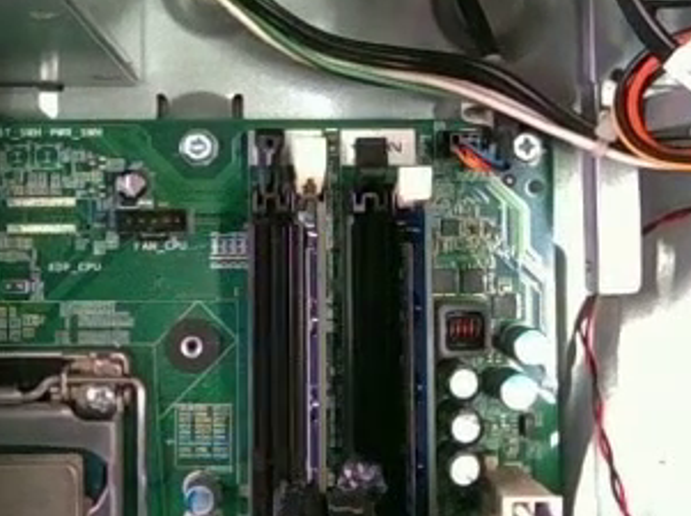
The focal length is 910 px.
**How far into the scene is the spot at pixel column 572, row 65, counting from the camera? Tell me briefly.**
21.5 centimeters or so.

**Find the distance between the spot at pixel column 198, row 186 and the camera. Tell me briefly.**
Looks like 19.7 centimeters.

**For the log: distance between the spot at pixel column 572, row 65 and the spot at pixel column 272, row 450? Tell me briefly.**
roughly 11.2 centimeters

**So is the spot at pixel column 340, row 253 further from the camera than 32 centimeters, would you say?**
no

